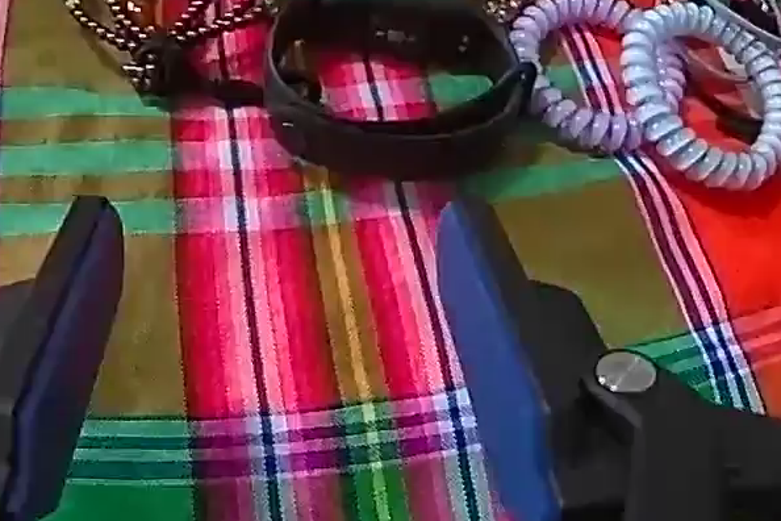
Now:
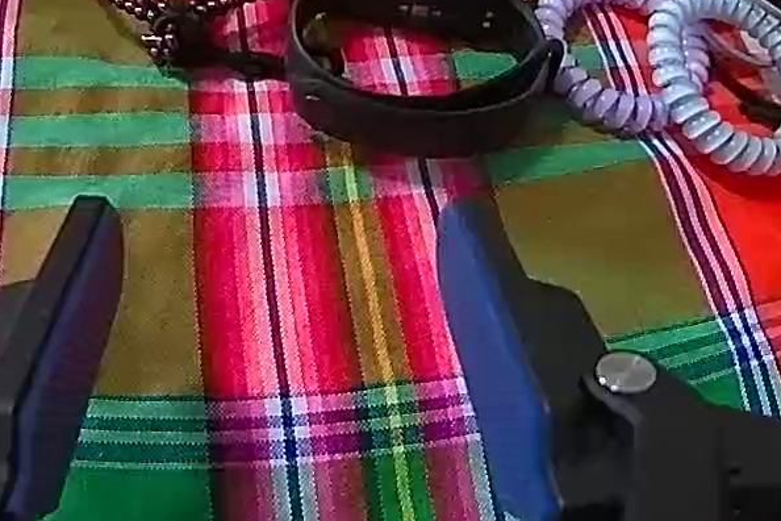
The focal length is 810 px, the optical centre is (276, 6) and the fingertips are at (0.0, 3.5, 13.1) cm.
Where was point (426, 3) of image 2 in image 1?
[401, 28]
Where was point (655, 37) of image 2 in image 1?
[629, 56]
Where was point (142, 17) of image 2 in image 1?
[124, 48]
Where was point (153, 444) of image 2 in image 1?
[137, 461]
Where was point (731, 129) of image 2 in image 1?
[706, 145]
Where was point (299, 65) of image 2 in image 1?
[276, 93]
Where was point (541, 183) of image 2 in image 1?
[519, 202]
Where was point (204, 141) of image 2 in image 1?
[185, 168]
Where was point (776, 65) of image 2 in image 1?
[752, 80]
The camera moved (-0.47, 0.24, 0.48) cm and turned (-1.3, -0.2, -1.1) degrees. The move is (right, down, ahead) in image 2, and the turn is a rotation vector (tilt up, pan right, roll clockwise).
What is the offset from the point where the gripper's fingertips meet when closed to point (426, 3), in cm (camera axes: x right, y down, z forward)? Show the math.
Same point in image 1: (401, 28)
Lens distortion: small
Without the rotation = (401, 28) rotated by (1.3, 0.2, 1.1) degrees = (404, 12)
Disparity in x = 404 - 426 = -22 px
Pixels from centre = 404 - 276 = 128 px
Depth = (focal length · move right - pixels from centre · move ahead) / disparity = (810 · (-0.47) - 128 · 0.48) / (-22) = (-380.7 - 61.44) / (-22) = -442.14 / (-22) = 20.1 cm
Right of the camera = (x - centre x) · depth / focal length = (426 - 276) · 20.1 / 810 = 3.7 cm
Down from the camera = (y - centre y) · depth / focal length = (3 - 6) · 20.1 / 810 = -0.1 cm
From the fingertips = (right, down, depth) - fingertips = (3.7, -0.1, 20.1) - (0.0, 3.5, 13.1) = (3.7, -3.6, 7.0) cm
Would the fingertips close on that exact spot? no
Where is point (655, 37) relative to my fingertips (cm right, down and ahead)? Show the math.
Same point in image 1: (629, 56)
Lens distortion: too large to triangulate
Depth by eye ≈ 18.6 cm
Right of the camera ≈ 9.4 cm
Down from the camera ≈ 0.8 cm
From the fingertips = (right, down, depth) - fingertips = (9.4, 0.8, 18.6) - (0.0, 3.5, 13.1) = (9.4, -2.7, 5.5) cm
Would the fingertips close on that exact spot? no
